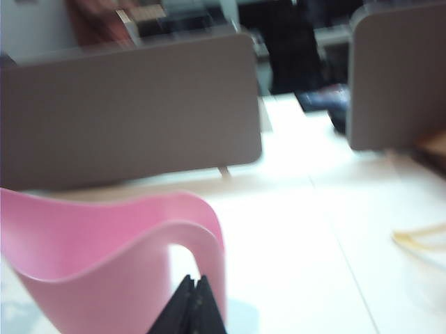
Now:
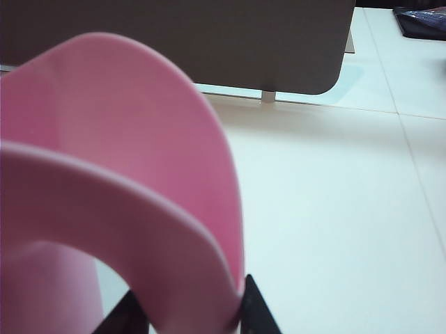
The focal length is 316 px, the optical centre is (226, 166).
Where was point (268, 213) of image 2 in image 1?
[237, 235]
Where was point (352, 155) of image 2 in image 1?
[278, 194]
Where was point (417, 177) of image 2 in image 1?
[315, 198]
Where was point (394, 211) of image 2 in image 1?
[304, 219]
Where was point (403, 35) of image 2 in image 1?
[304, 110]
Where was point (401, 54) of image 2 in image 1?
[302, 124]
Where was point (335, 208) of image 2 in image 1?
[273, 224]
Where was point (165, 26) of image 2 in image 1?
[148, 141]
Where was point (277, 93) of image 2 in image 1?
[227, 167]
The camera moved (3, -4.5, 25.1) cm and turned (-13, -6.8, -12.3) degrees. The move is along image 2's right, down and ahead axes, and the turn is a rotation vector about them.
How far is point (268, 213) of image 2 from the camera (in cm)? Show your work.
Match in image 1: (237, 235)
Lens distortion: small
Corrected for the turn = (237, 235) rotated by (13, 6.8, 12.3) degrees = (267, 168)
Disparity in y = 168 − 213 = -45 px
Pixels from centre = 168 − 166 = 2 px
Depth = (focal length × move down − pixels from centre × move ahead) ÷ disparity = (316 × (-4.5) − 2 × 25.1) ÷ (-45) = (-1422 − 50.2) ÷ (-45) = -1472.2 ÷ (-45) = 32.7 cm
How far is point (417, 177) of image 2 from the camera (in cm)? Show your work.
Match in image 1: (315, 198)
Lens distortion: small
Corrected for the turn = (315, 198) rotated by (13, 6.8, 12.3) degrees = (355, 149)
Disparity in x = 355 − 417 = -62 px
Pixels from centre = 355 − 226 = 129 px
Depth = (focal length × move right − pixels from centre × move ahead) ÷ disparity = (316 × 3 − 129 × 25.1) ÷ (-62) = (948 − 3237.9) ÷ (-62) = -2289.9 ÷ (-62) = 36.9 cm
